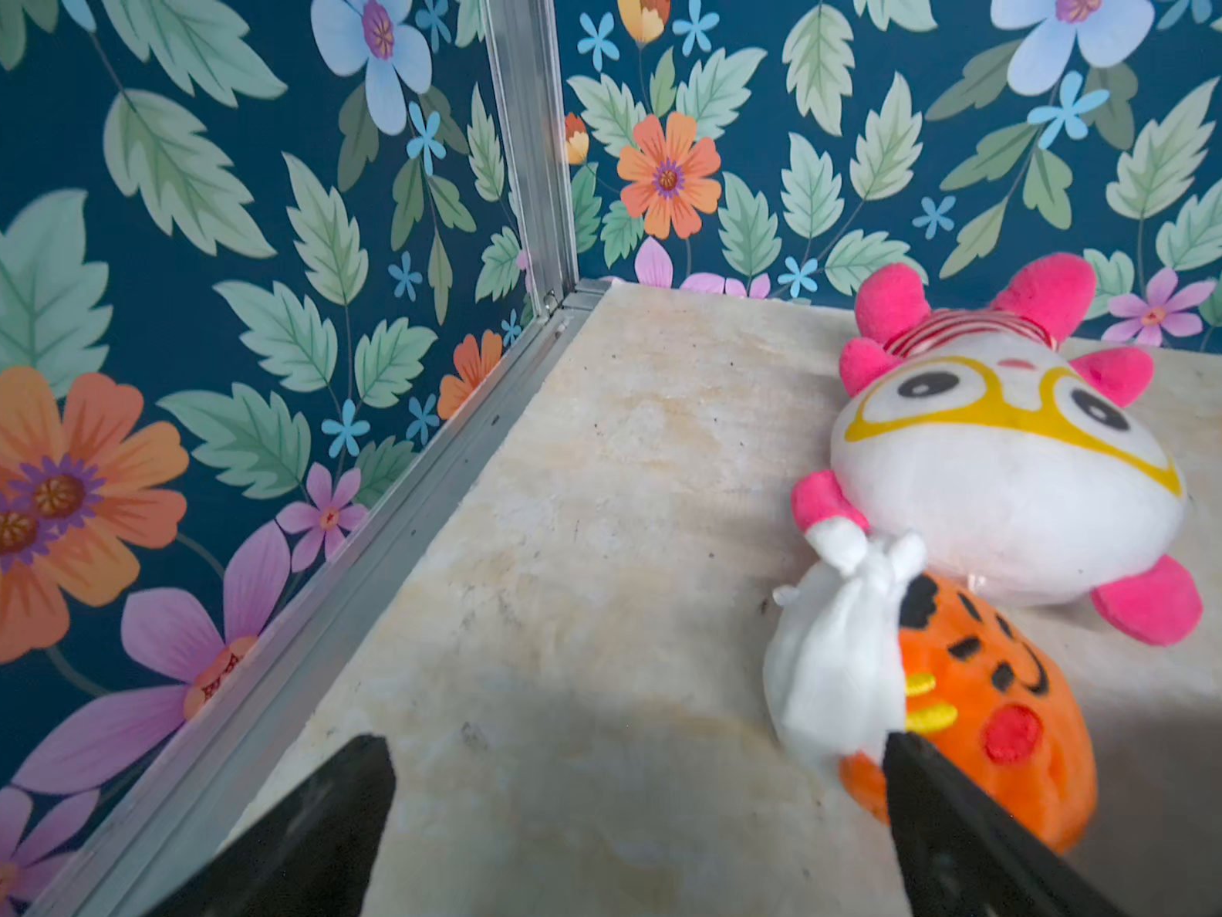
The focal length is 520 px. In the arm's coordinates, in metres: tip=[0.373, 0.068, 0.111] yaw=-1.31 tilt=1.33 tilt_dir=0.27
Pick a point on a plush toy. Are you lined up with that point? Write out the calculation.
Plush toy: at (1003, 482)
Spot straight below the gripper: (649, 903)
Error right in the picture ~ 0.124 m
Error up in the picture ~ 0.093 m
Picture right, in the arm's axes = (cos(yaw), sin(yaw)) = (cos(-1.31), sin(-1.31)) = (0.258, -0.966)
Picture up, in the arm's axes = (-sin(yaw), cos(yaw)) = (0.966, 0.258)
Move = error right * picture right + error up * picture up = 0.124 * (0.258, -0.966) + 0.093 * (0.966, 0.258) = (0.122, -0.096) m
New position = tip + move = (0.373, 0.068) + (0.122, -0.096) = (0.495, -0.028) m
Distance to move = sqrt(0.122**2 + (-0.096)**2) = 0.155 m
Lined up (within 0.02 m)? 0.155 >= 0.02, so no
